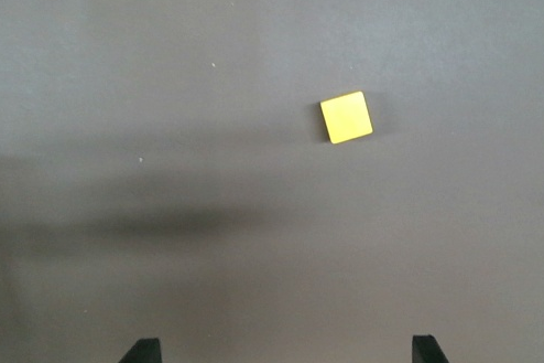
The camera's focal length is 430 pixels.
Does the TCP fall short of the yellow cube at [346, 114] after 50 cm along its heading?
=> no
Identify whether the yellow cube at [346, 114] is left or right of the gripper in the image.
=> right
